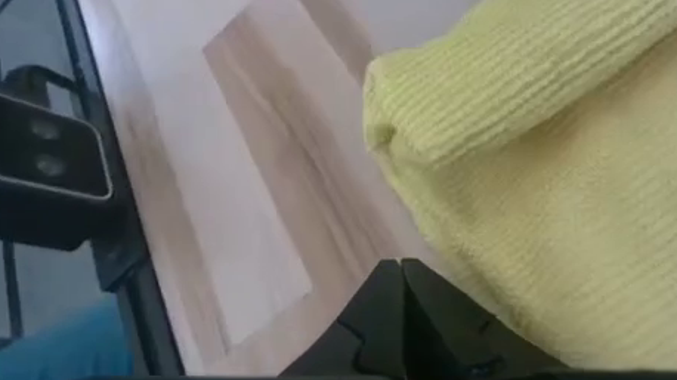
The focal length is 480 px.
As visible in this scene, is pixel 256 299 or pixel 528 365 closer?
pixel 528 365

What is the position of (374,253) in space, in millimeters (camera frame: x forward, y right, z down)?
(138, 10, 18)

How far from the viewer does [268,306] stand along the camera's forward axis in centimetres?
15.2

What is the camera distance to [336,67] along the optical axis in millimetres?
167

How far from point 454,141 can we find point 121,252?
0.14 m

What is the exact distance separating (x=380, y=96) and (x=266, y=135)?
6.2 centimetres

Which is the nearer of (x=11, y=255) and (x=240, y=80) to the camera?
(x=240, y=80)

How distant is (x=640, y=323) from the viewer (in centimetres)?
10.6

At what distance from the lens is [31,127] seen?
0.18 m

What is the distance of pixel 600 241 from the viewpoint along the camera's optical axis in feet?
0.37

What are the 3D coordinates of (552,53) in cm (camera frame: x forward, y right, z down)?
(11.4, 5.1, -3.3)

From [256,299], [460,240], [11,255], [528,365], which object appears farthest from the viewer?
[11,255]

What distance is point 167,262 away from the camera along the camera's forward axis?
7.13 inches

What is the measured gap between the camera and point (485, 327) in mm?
71

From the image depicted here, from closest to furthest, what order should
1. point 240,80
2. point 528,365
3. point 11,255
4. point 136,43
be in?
1. point 528,365
2. point 240,80
3. point 136,43
4. point 11,255

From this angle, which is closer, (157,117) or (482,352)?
(482,352)

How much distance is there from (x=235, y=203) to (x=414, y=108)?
0.265 feet

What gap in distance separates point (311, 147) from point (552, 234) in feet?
0.26

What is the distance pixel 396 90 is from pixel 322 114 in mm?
47

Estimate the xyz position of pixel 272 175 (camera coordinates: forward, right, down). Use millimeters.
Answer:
(167, -23, -5)

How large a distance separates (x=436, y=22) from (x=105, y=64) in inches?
7.14

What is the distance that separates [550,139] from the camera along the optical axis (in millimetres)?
124

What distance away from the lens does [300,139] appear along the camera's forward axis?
166 mm
